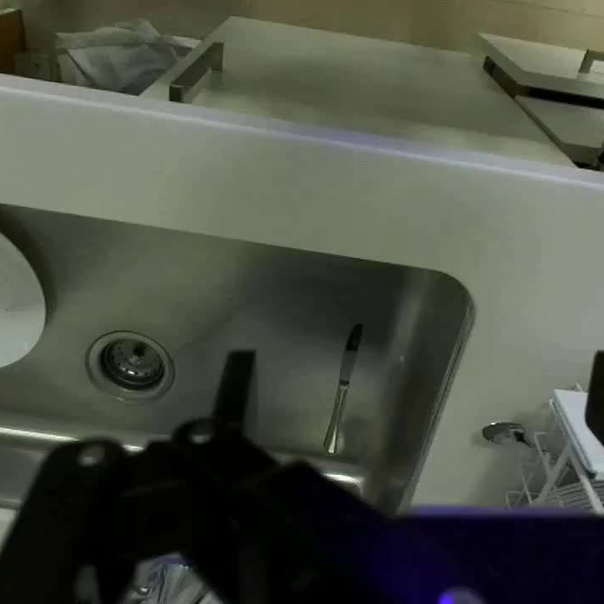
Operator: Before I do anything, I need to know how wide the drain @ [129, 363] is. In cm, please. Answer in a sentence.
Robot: The drain @ [129, 363] measures 11.2 centimetres across.
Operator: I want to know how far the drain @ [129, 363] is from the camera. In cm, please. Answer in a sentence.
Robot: From where the picture was taken, the drain @ [129, 363] is about 81.2 centimetres away.
